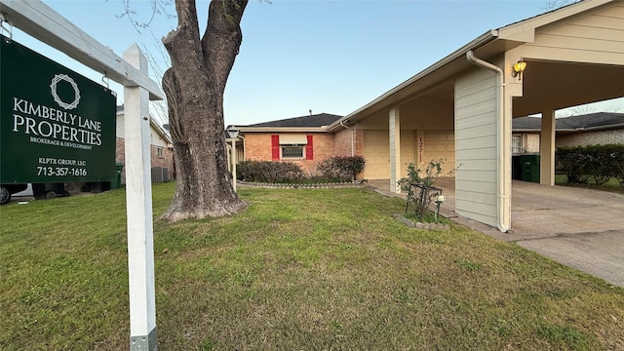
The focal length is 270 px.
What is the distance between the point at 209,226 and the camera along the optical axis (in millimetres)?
4574

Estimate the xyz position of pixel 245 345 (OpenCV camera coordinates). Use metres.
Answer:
(-0.45, 1.14, 1.79)

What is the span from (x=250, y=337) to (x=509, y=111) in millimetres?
4829

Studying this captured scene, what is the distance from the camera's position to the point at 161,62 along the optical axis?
17.9ft

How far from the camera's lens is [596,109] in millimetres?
26672

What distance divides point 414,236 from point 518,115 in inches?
402

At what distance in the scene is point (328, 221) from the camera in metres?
4.83

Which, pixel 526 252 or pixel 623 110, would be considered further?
pixel 623 110

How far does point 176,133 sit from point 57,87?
13.8 ft

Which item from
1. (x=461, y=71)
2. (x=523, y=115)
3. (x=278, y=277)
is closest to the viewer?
(x=278, y=277)

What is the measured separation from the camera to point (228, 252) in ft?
11.3

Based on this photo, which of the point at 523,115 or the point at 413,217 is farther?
the point at 523,115

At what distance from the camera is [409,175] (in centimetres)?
499

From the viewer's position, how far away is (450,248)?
11.5 ft

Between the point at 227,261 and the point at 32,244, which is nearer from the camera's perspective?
the point at 227,261

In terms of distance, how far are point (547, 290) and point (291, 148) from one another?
1210 centimetres

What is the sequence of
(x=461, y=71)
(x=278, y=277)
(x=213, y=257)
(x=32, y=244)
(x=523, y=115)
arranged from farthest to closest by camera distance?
(x=523, y=115) > (x=461, y=71) > (x=32, y=244) > (x=213, y=257) > (x=278, y=277)

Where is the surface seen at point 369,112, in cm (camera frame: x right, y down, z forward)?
(213, -235, 996)

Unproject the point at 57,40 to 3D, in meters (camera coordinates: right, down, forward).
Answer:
(-1.11, -0.59, 1.16)

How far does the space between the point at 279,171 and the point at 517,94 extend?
27.1 feet

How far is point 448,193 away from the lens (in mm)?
7969

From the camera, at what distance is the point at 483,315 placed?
2090 millimetres

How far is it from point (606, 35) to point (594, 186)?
6.66 meters
